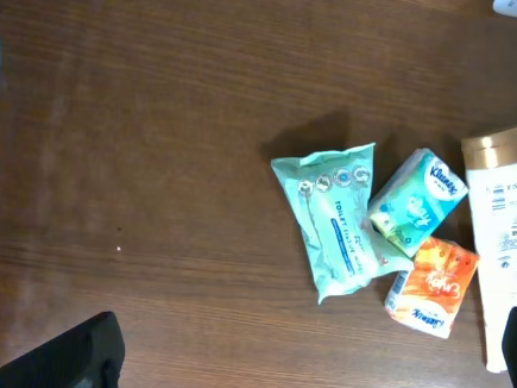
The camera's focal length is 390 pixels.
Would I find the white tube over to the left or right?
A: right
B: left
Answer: A
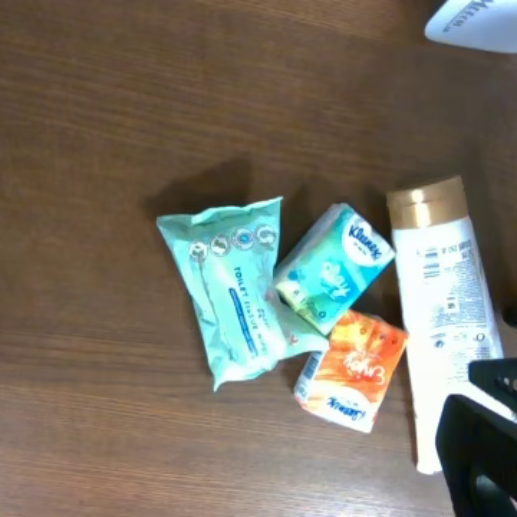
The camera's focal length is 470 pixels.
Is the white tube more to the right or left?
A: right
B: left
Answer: A
